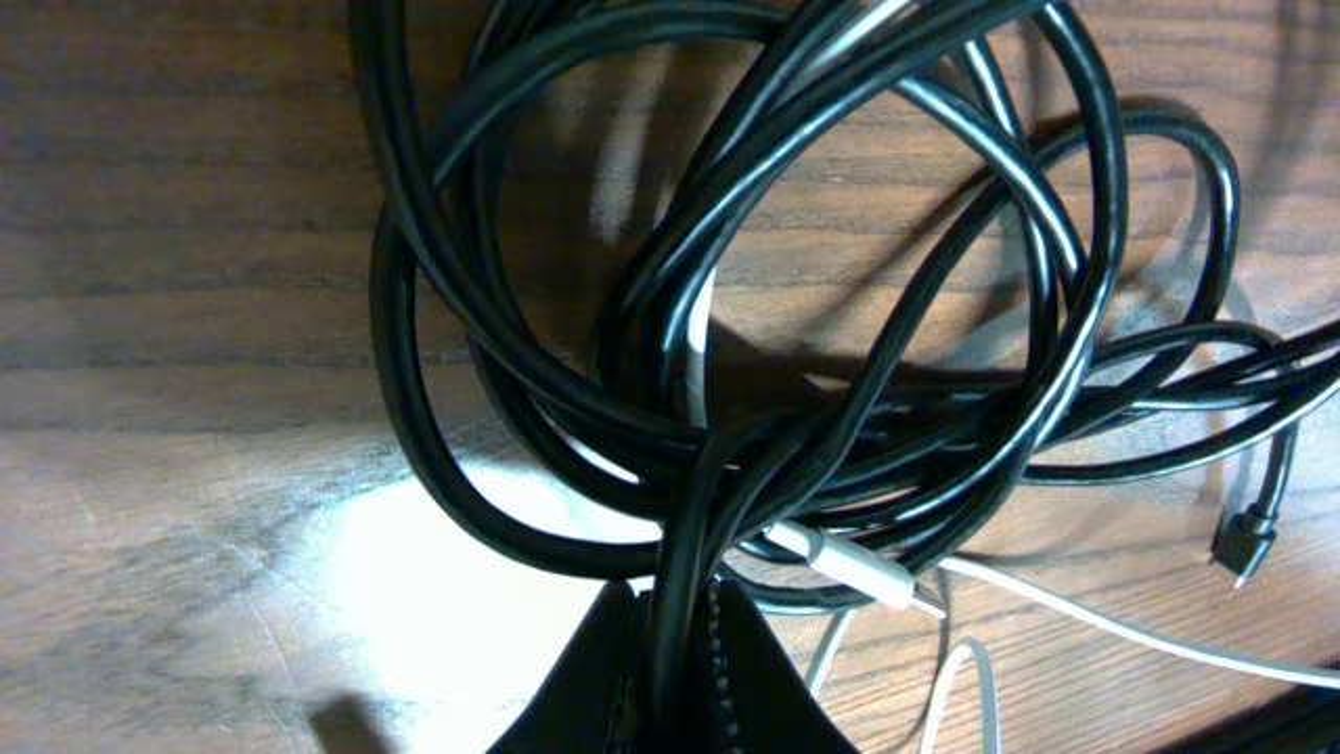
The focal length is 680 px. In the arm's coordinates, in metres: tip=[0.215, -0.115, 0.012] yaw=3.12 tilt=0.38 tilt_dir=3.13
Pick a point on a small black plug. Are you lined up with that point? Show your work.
Small black plug: pixel (1244, 543)
Where the gripper would land: (615, 516)
Offset right in the image ≈ 0.189 m
Offset up in the image ≈ -0.056 m
Image right, in the arm's axes = (cos(yaw), sin(yaw)) = (cos(3.12), sin(3.12)) = (-1.000, 0.022)
Image up, in the arm's axes = (-sin(yaw), cos(yaw)) = (-0.022, -1.000)
Move = offset right * image right + offset up * image up = 0.189 * (-1.000, 0.022) + (-0.056) * (-0.022, -1.000) = (-0.188, 0.060) m
Target = tip + move = (0.215, -0.115) + (-0.188, 0.060) = (0.027, -0.055) m
Distance to move = sqrt((-0.188)^2 + 0.060^2) = 0.197 m
Lined up (within 0.02 m)? 0.197 >= 0.02, so no
